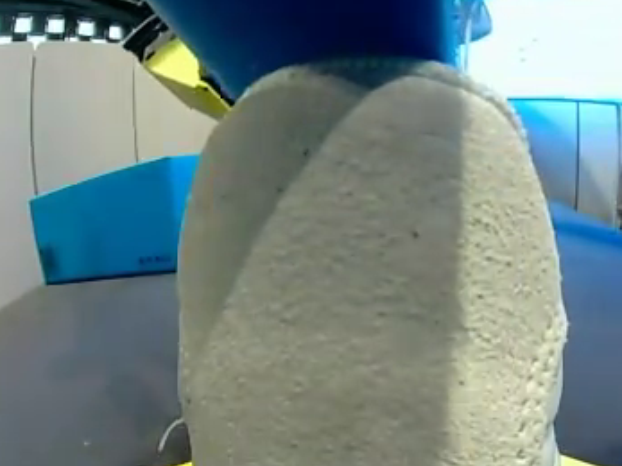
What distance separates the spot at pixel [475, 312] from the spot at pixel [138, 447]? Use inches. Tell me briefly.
roughly 6.9 in

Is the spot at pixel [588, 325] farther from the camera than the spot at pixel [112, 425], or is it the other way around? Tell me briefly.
The spot at pixel [588, 325] is further away.

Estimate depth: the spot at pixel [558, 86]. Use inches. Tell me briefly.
Maybe 60.0 in.

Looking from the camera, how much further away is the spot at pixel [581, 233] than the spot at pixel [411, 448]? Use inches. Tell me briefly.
By about 16.8 in.

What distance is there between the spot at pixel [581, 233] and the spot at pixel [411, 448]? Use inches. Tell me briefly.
Around 22.8 in, point to point.

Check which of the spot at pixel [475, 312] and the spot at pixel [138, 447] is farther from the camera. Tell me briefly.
The spot at pixel [138, 447], by depth.

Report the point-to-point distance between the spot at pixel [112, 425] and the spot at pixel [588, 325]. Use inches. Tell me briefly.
It's about 12.2 in.

